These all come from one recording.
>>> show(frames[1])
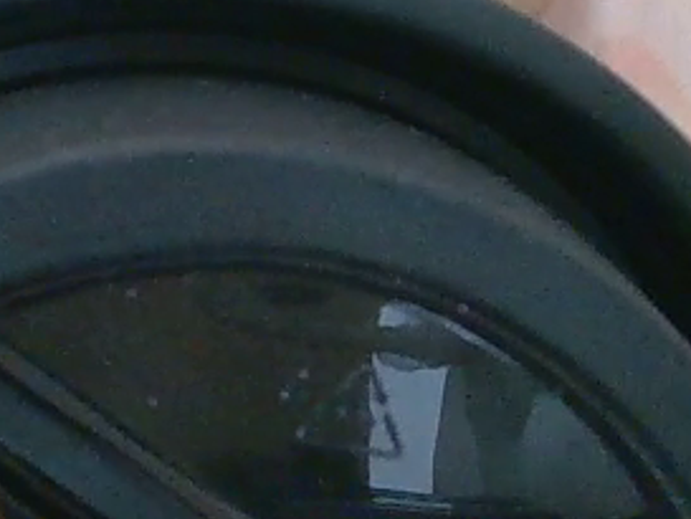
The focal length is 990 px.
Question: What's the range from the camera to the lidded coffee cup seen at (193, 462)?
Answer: Measured from the camera, the lidded coffee cup seen at (193, 462) is 61 mm away.

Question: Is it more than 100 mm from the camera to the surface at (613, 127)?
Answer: no

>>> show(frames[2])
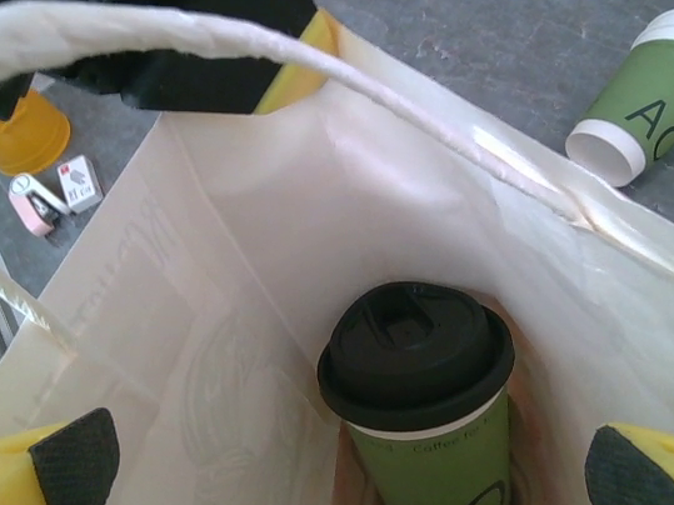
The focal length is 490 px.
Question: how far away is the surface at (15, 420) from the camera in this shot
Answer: The distance between the lens and the surface at (15, 420) is 112 mm.

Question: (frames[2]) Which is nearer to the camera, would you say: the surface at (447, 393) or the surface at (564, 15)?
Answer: For the surface at (447, 393) versus the surface at (564, 15), closer to the camera is the surface at (447, 393).

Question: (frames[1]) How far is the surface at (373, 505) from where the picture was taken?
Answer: The camera is separated from the surface at (373, 505) by 64 mm.

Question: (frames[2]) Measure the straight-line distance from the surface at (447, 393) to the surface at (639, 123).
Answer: The real-world distance between the surface at (447, 393) and the surface at (639, 123) is approximately 310 mm.

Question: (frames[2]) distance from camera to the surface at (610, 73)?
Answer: Measured from the camera, the surface at (610, 73) is 460 mm away.

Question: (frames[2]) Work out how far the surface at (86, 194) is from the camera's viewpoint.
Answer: Relative to the camera, the surface at (86, 194) sits at a depth of 494 mm.

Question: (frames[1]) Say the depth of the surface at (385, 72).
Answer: The surface at (385, 72) has a depth from the camera of 70 mm.

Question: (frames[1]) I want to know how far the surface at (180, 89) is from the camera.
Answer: In camera coordinates, the surface at (180, 89) has a depth of 62 mm.

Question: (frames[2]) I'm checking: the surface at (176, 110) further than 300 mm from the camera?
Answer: no

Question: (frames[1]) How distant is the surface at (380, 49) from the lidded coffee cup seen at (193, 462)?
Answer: The 3D distance between the lidded coffee cup seen at (193, 462) and the surface at (380, 49) comes to 30 mm.

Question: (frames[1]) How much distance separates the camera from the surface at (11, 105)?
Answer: The surface at (11, 105) is at a depth of 61 mm.

